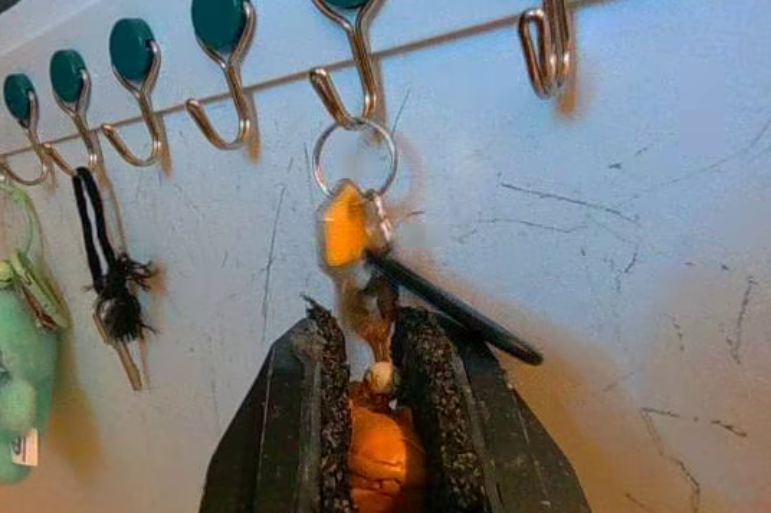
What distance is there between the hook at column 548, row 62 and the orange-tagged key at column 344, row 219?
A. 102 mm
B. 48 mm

B.

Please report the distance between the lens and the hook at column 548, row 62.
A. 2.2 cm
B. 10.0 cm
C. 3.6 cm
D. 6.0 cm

B.

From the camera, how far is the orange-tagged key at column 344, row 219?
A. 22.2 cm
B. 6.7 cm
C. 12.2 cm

C.

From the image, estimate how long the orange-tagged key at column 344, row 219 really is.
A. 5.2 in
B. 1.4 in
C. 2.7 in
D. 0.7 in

D.

